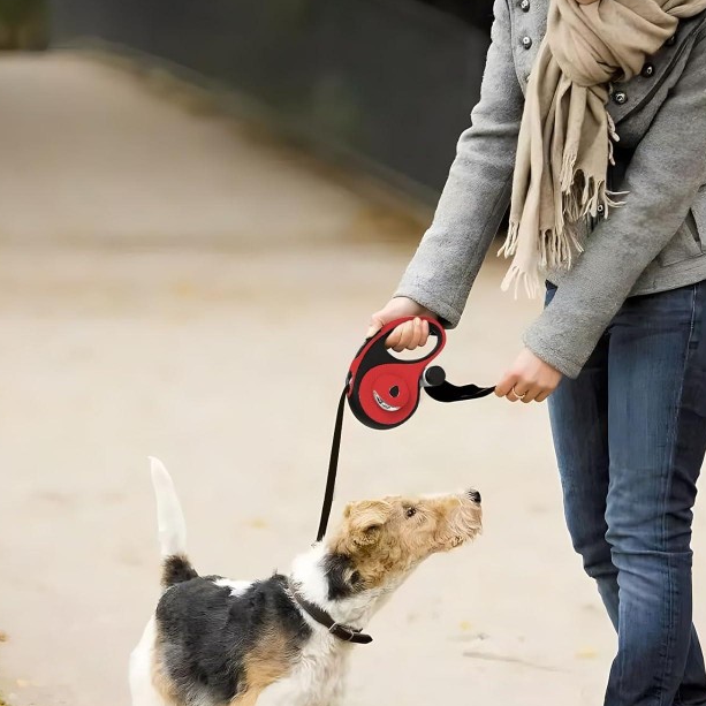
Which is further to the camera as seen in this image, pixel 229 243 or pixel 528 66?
pixel 229 243

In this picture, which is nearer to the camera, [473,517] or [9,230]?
[473,517]

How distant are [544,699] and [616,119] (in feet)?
11.2

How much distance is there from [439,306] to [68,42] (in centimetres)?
3571

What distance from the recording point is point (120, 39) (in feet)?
127

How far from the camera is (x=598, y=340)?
6523mm

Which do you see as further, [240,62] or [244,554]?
[240,62]

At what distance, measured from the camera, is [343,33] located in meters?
31.1

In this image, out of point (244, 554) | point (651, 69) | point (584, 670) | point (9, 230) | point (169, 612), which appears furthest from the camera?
point (9, 230)

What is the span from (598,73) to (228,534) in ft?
21.6

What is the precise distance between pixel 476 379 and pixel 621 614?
37.9 ft

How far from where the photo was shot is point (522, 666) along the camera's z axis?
9.93 m

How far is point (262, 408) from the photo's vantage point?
16.8 m

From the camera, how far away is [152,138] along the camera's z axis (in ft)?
107

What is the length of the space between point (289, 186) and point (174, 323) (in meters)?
9.92

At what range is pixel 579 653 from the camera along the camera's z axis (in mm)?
10213

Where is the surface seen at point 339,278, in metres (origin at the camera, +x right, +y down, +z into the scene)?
(-0.11, -0.61, 24.45)

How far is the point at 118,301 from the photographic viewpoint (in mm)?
22156

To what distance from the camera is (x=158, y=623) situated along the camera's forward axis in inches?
287

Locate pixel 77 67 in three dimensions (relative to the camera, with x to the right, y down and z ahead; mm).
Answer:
(-3550, -3684, 38719)

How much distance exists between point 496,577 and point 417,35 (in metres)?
18.2

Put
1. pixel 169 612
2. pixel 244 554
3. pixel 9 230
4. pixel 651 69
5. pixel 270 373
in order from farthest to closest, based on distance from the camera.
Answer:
pixel 9 230 > pixel 270 373 > pixel 244 554 > pixel 169 612 > pixel 651 69

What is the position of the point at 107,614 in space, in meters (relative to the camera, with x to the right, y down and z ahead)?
(-0.87, 0.93, 10.65)
